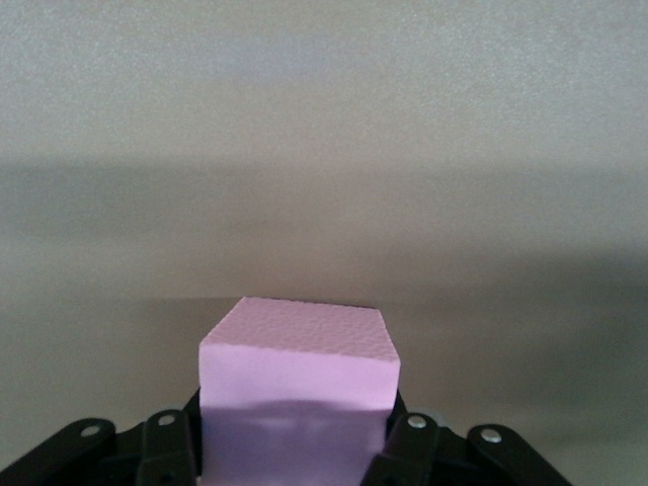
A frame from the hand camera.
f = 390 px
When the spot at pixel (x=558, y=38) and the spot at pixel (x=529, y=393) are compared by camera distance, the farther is the spot at pixel (x=529, y=393).
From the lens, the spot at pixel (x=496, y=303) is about 6.7 inches away.
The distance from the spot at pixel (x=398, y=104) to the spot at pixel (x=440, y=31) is 1.1 inches.
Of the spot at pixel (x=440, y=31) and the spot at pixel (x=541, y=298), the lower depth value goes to the spot at pixel (x=440, y=31).
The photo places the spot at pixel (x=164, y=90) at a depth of 5.5 inches.
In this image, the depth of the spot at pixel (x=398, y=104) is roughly 5.7 inches.
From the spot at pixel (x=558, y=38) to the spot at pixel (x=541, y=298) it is 4.0 inches.
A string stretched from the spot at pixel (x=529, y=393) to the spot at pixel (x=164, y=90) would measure 8.1 inches.
